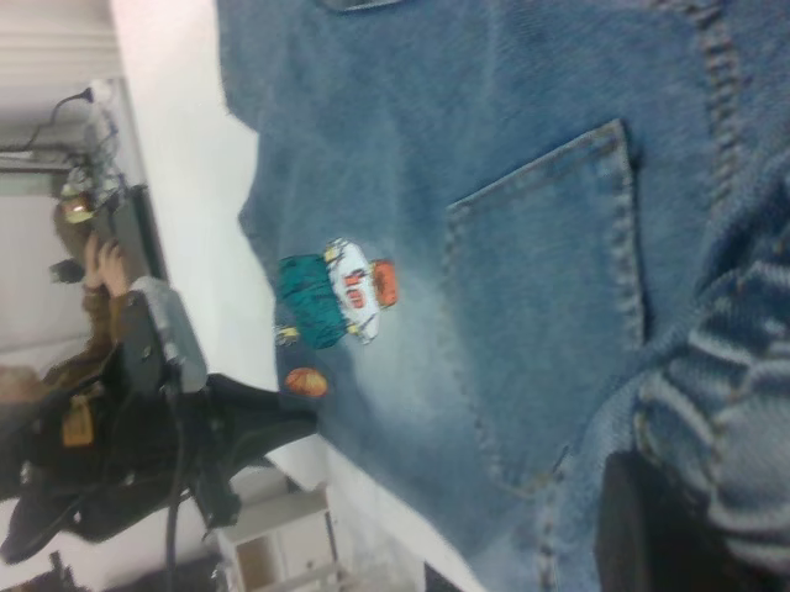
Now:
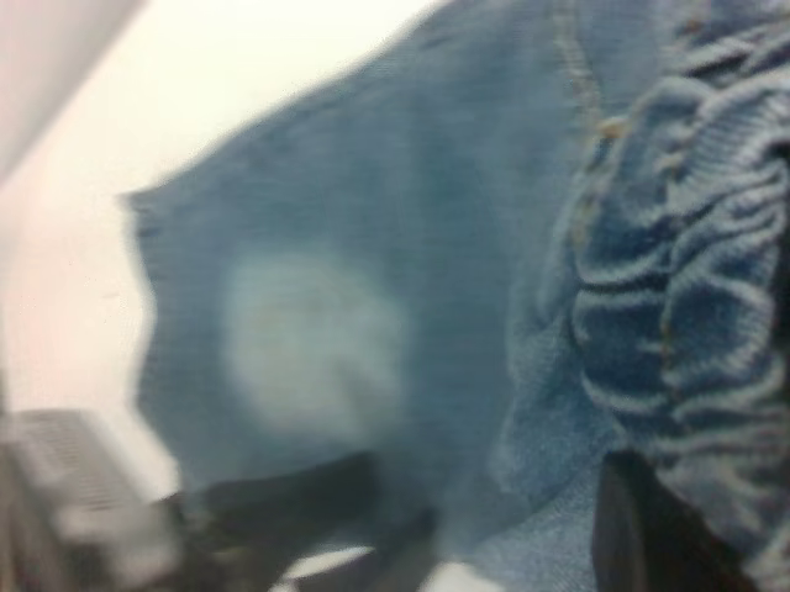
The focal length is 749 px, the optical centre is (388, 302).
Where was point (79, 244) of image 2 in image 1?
out of view
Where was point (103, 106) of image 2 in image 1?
out of view
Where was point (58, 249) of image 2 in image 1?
out of view
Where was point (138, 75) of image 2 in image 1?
out of view
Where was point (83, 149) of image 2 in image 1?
out of view
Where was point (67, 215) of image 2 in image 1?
out of view
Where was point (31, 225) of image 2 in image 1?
out of view
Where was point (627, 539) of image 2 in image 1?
on the gripper
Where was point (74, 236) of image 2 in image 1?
out of view
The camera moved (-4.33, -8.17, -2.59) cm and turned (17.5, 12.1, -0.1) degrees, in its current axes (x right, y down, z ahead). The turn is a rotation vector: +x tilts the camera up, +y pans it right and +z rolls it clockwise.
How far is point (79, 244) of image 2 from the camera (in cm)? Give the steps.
Match in image 1: out of view, so can't triangulate
Depth ≈ 68.3 cm
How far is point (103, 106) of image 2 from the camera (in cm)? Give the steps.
Match in image 1: out of view, so can't triangulate
Depth ≈ 62.0 cm
